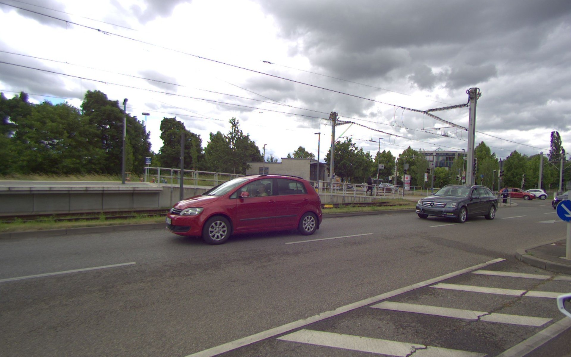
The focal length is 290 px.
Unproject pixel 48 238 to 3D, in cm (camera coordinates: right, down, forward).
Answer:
(-533, 123, 651)

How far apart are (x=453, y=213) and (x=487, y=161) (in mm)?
65999

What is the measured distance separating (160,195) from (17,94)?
3017 cm

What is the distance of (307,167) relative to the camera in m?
36.5

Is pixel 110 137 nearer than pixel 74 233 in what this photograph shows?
No

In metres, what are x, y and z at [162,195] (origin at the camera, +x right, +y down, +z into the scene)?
(-6.36, 0.75, 14.88)

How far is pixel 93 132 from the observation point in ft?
106

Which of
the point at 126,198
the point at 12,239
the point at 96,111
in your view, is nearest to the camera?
the point at 12,239

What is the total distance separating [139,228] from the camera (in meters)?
7.92

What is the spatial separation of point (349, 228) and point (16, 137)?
36233mm

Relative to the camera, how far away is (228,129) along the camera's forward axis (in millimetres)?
34560

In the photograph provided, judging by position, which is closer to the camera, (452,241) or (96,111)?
(452,241)

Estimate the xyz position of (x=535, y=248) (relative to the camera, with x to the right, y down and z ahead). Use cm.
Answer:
(518, 137, 613)

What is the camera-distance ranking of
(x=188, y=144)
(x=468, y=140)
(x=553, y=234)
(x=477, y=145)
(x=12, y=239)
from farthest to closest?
(x=477, y=145) → (x=188, y=144) → (x=468, y=140) → (x=553, y=234) → (x=12, y=239)

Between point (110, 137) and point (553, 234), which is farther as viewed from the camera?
point (110, 137)

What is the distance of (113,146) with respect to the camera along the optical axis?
34.2 m

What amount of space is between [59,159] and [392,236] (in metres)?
35.9

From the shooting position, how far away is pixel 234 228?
663 cm

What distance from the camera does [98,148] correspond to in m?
30.9

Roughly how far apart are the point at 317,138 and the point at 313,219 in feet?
42.0

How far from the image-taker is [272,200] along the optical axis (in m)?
7.31

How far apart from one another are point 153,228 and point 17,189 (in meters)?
7.49

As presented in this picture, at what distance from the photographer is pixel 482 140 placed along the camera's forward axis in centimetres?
7711
